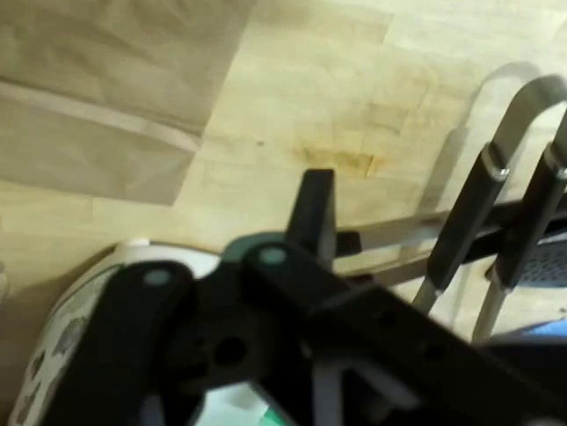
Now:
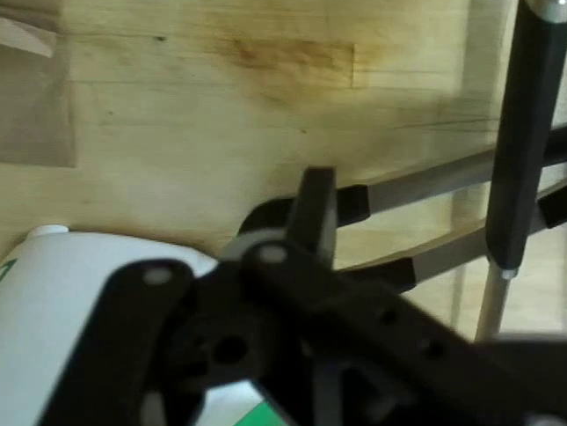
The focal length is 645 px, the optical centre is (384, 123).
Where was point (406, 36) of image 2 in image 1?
[405, 155]
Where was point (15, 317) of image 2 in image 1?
hidden
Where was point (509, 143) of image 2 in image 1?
[457, 226]
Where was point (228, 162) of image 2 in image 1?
[274, 211]
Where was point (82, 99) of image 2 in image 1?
[196, 170]
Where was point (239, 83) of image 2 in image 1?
[299, 170]
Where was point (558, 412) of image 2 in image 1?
on the gripper
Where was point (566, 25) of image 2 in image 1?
[502, 181]
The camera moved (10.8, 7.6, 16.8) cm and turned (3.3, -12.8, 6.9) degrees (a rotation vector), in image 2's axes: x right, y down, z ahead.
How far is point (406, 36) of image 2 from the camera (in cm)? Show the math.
Same point in image 1: (405, 155)
Lens distortion: small
Without the rotation = (405, 155) rotated by (-3.3, 12.8, -6.9) degrees = (559, 182)
Disparity in x = 559 - 406 = 153 px
Pixels from centre = 559 - 384 = 175 px
Depth = (focal length · move right - pixels from centre · move ahead) / disparity = (645 · 10.8 - 175 · 16.8) / 153 = (6966 - 2940) / 153 = 4026 / 153 = 26.3 cm
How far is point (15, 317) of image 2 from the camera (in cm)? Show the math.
Same point in image 1: hidden, so can't triangulate
Depth ≈ 26.8 cm
